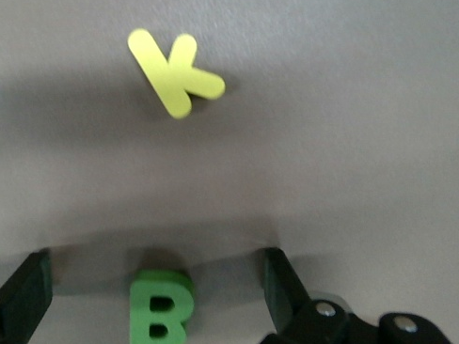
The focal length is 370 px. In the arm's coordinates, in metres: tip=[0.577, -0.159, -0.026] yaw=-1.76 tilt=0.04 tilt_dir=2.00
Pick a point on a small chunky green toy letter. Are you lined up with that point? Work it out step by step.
Small chunky green toy letter: at (162, 301)
Going straight down, the gripper lands at: (157, 256)
Gap right in the image ≈ 0.003 m
Gap up in the image ≈ -0.007 m
Image right, in the arm's axes = (cos(yaw), sin(yaw)) = (cos(-1.76), sin(-1.76)) = (-0.188, -0.982)
Image up, in the arm's axes = (-sin(yaw), cos(yaw)) = (0.982, -0.188)
Move = gap right * image right + gap up * image up = 0.003 * (-0.188, -0.982) + (-0.007) * (0.982, -0.188) = (-0.007, -0.002) m
Goal = tip + move = (0.577, -0.159) + (-0.007, -0.002) = (0.570, -0.161) m
Length of the move = sqrt((-0.007)^2 + (-0.002)^2) = 0.007 m
Lined up (within 0.02 m)? 0.007 < 0.02, so yes
